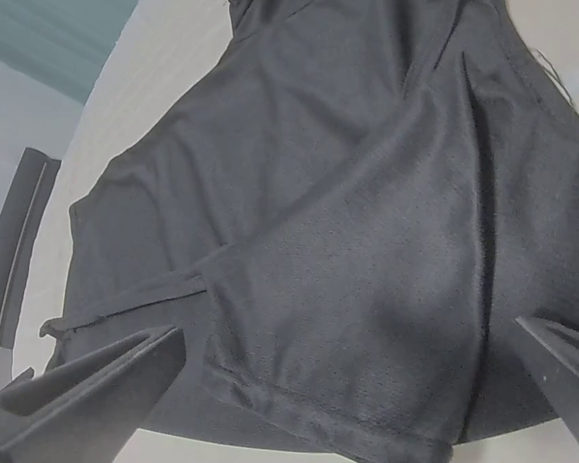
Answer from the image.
### how far behind point (517, 221), depth-wise, is point (208, 434) (centimeters)? Return JSON.
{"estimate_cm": 8.9}

### Where along the depth axis is point (386, 171), counting from the camera (centimeters)? Return JSON.
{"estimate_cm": 15.8}

### Which lies at a shorter distance from the camera: point (50, 151) or point (236, 352)? Return JSON.
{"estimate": "point (236, 352)"}

